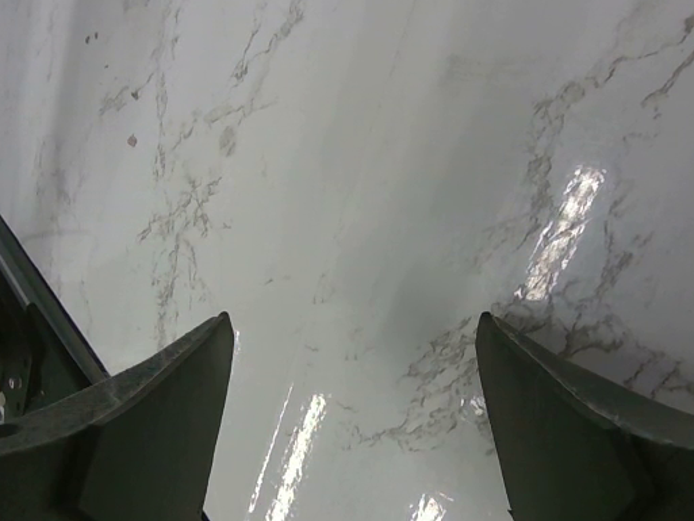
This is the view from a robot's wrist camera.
From the lens, the spot at pixel (4, 126) is about 18.2 inches away.
For the spot at pixel (686, 118) versus the spot at pixel (52, 379), the deeper object is the spot at pixel (52, 379).
From the lens, the spot at pixel (52, 37) is about 15.1 inches away.
For the spot at pixel (326, 176) versus the spot at pixel (56, 317), the deeper object is the spot at pixel (56, 317).
The z-distance from the camera to the spot at pixel (333, 52) is 7.6 inches.
A straight line from the spot at pixel (4, 126) to the spot at pixel (52, 37) would be 4.9 inches long.
